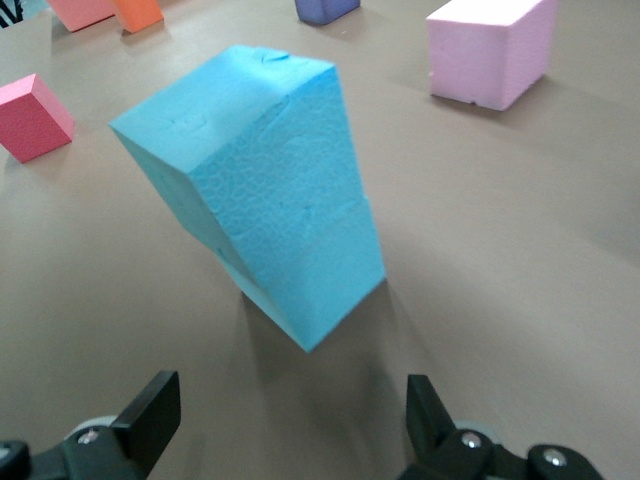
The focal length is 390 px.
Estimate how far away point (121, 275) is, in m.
0.263
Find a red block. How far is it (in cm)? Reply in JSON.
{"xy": [36, 124], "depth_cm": 40.3}
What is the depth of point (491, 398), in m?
0.159
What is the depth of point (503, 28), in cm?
23.9
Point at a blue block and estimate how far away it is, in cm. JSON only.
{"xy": [243, 145], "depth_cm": 11.3}
